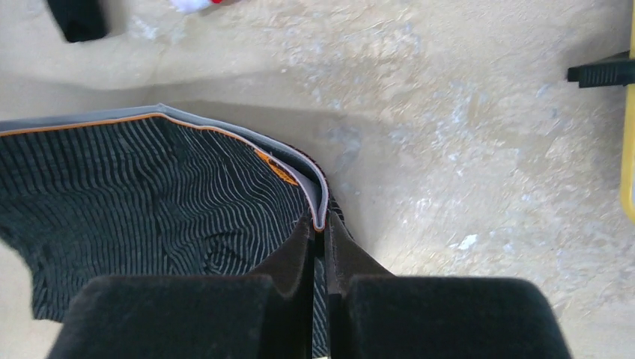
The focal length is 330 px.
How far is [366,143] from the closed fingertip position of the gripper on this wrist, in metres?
0.100

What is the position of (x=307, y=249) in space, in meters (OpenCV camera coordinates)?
(-0.005, 0.019, 0.098)

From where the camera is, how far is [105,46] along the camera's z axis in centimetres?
23.1

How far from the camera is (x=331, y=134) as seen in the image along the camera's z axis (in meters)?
0.234

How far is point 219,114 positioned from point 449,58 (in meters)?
0.163

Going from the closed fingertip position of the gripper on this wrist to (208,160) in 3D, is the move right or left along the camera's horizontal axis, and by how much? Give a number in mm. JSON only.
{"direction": "left", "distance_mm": 79}

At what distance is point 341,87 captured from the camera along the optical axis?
0.222 metres

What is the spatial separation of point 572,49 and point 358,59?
5.21 inches

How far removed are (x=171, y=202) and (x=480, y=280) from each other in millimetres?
260

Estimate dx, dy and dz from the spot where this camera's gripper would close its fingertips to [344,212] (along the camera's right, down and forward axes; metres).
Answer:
(0.018, 0.006, 0.102)

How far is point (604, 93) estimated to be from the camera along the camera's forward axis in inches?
8.07

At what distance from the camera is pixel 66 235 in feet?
0.919

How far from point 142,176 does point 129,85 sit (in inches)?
2.68

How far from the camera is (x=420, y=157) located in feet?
0.760

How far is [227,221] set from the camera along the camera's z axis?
255 mm

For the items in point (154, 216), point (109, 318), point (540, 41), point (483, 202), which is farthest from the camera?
point (154, 216)

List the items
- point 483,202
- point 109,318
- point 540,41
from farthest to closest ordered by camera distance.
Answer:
point 483,202
point 540,41
point 109,318

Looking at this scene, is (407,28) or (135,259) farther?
(135,259)

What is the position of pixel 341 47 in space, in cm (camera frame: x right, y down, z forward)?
(1.1, -9.1, 21.4)

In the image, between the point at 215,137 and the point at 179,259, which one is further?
the point at 179,259

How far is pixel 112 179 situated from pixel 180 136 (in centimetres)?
7.2

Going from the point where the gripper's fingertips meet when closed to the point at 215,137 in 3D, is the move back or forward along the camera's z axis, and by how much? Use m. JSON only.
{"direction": "forward", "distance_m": 0.062}

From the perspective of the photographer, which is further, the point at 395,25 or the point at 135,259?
the point at 135,259

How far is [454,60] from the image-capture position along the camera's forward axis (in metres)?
0.209

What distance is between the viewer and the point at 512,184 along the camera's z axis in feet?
0.757

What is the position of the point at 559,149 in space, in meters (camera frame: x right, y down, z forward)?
(0.161, -0.024, 0.219)

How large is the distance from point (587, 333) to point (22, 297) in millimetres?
520
